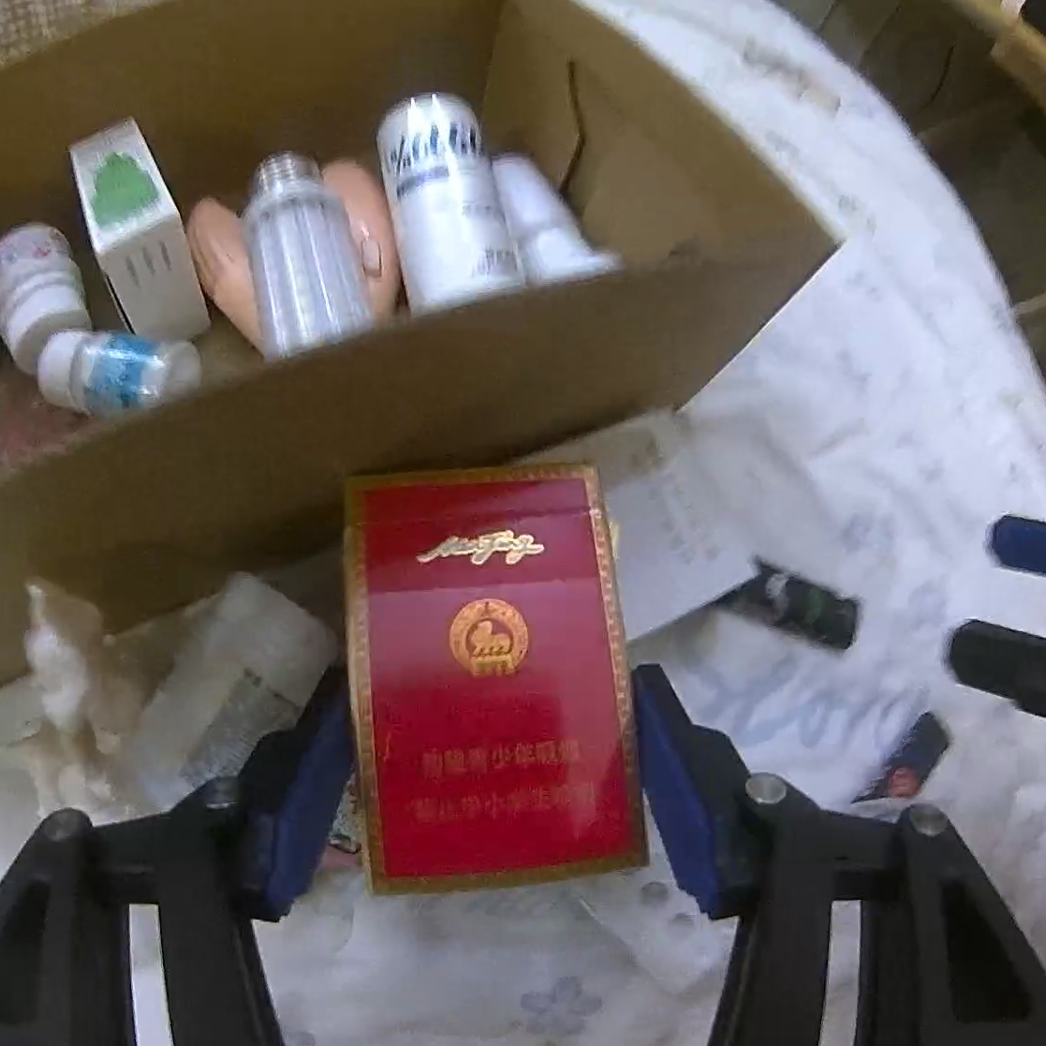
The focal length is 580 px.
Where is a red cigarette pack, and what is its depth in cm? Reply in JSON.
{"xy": [496, 678], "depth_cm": 10.7}
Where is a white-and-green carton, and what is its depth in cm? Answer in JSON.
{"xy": [136, 228], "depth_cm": 12.3}
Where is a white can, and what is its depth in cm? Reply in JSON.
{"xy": [445, 205], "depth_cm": 15.5}
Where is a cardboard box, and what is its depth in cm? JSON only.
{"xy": [267, 449], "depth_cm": 8.9}
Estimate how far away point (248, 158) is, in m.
0.191
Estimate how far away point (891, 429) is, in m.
0.213
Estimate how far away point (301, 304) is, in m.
0.132
